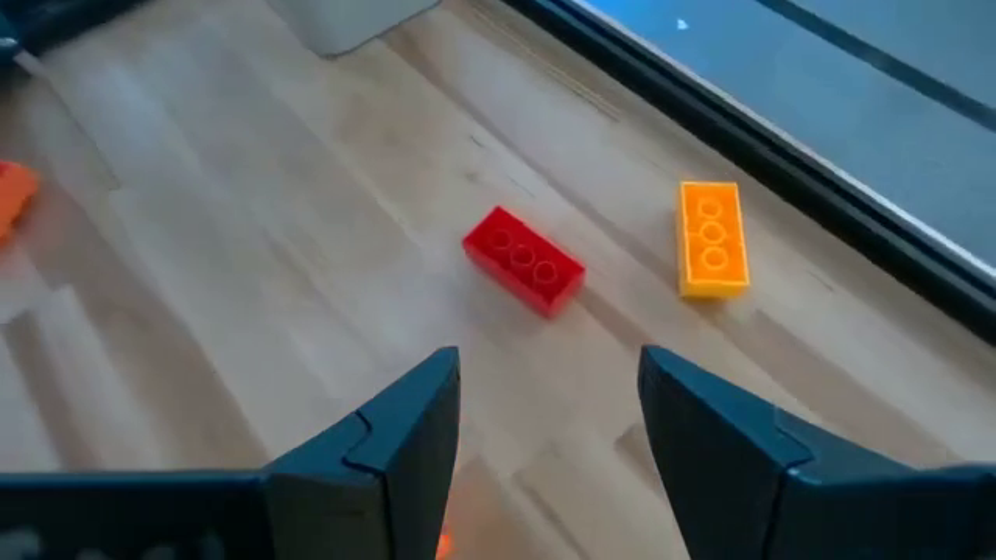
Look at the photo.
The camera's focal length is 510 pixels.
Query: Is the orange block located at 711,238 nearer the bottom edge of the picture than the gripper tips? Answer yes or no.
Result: no
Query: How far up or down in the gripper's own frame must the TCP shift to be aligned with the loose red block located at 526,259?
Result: down: 3.1 cm
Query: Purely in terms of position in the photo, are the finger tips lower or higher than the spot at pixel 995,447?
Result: higher
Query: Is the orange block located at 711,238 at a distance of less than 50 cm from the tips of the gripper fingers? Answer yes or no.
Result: yes
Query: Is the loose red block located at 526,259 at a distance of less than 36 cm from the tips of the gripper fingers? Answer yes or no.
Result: yes
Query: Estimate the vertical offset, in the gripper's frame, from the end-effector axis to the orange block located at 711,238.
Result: down: 2.0 cm
